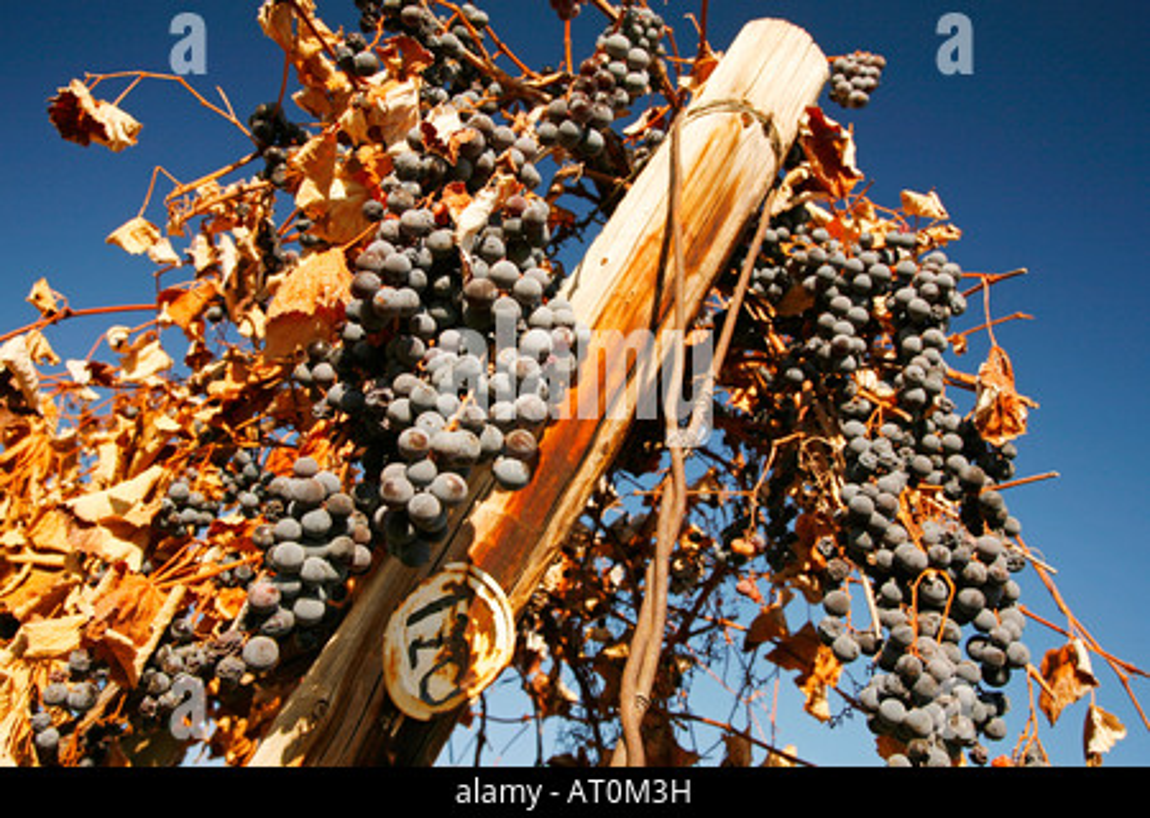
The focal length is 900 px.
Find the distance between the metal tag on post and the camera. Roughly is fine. 60 cm
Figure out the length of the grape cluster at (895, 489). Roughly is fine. 48 cm
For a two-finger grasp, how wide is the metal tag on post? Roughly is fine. 11 cm
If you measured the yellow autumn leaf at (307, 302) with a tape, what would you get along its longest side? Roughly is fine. 10 cm
